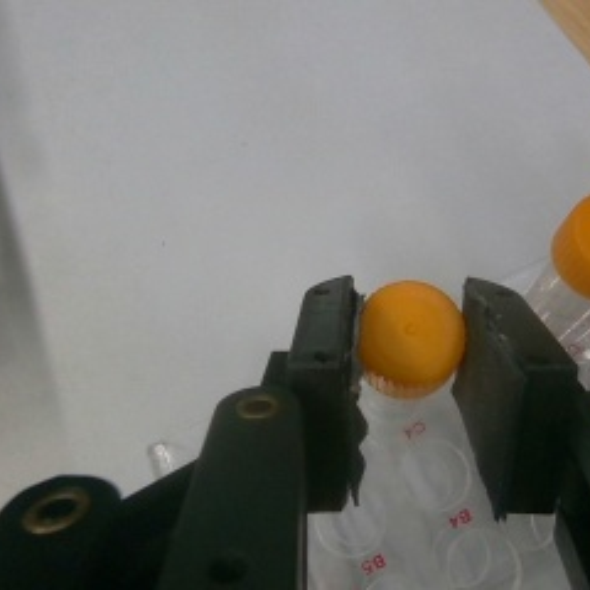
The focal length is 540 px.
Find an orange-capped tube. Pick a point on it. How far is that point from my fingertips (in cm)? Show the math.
Where the fingertips would meet: at (397, 335), depth: about 11.2 cm
Orange-capped tube: at (409, 338), depth: about 8.9 cm
Forward = object depth - fingertip depth = 8.9 - 11.2 = -2.3 cm
Right of the fingertips: about 0.0 cm
Down from the fingertips: about -0.1 cm
Total distance = sqrt(forward^2 + right^2 + down^2) = sqrt((-2.3)^2 + 0.0^2 + (-0.1)^2) = 2.3 cm
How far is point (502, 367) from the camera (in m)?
0.080
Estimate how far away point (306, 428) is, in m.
0.077
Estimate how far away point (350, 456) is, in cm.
7.8
